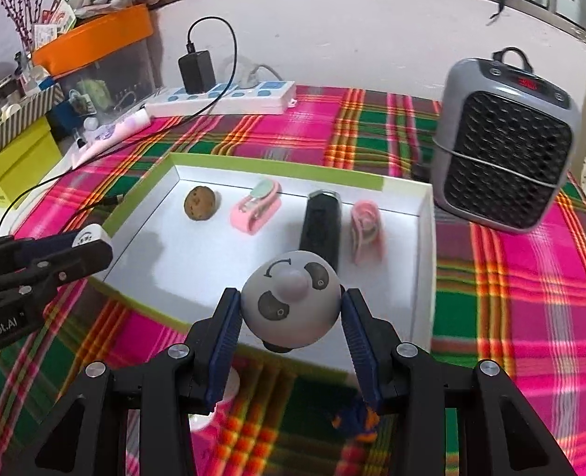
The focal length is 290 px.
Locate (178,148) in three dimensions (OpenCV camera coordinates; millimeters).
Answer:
(-146, -113, 332)

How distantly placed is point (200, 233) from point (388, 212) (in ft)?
0.512

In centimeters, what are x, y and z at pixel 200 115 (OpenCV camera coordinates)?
(-14.1, -18.4, 39.0)

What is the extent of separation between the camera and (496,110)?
14.1cm

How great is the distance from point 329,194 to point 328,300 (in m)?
0.116

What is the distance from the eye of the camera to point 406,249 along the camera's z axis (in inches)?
7.94

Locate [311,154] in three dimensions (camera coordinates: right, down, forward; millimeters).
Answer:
(20, -87, 290)

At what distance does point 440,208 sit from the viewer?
0.740 ft

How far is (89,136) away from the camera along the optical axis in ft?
1.389

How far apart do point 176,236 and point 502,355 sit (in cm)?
26.4

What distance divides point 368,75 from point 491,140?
35.9cm

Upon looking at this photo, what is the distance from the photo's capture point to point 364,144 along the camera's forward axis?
0.303 meters

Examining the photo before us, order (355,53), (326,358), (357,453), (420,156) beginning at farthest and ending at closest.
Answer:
(355,53) → (420,156) → (326,358) → (357,453)

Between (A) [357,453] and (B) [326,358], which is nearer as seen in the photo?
(A) [357,453]

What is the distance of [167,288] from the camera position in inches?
7.77

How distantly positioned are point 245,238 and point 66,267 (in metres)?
0.135

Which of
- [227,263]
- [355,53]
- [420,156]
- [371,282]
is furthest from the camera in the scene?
[355,53]

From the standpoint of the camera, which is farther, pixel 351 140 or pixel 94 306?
pixel 351 140

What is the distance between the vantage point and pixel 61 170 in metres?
0.356

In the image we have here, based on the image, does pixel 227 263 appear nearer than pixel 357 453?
No

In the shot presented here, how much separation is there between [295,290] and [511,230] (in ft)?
0.655

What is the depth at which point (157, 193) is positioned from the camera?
9.88 inches

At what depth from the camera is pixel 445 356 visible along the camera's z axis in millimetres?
149
